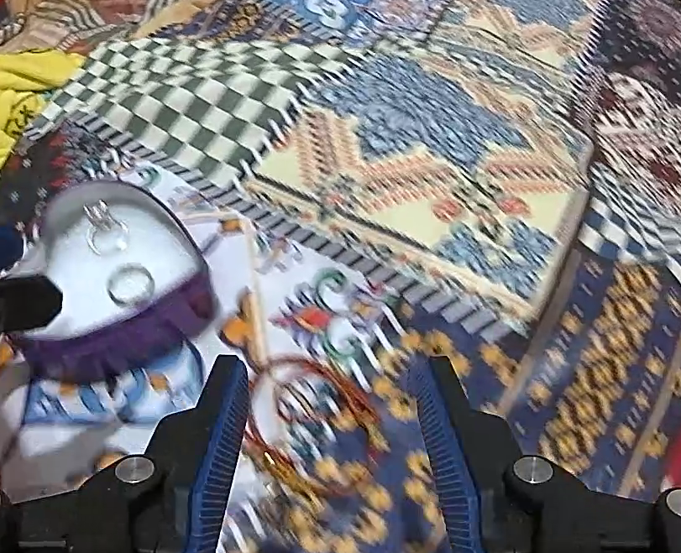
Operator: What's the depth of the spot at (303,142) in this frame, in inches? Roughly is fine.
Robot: 11 in
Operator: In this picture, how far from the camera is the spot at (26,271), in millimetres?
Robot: 212 mm
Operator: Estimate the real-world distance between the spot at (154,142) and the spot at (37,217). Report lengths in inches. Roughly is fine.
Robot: 4 in
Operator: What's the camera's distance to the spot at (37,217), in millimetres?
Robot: 285 mm
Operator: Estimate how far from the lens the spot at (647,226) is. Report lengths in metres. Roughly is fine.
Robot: 0.29 m
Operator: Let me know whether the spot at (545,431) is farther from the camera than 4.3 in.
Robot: yep
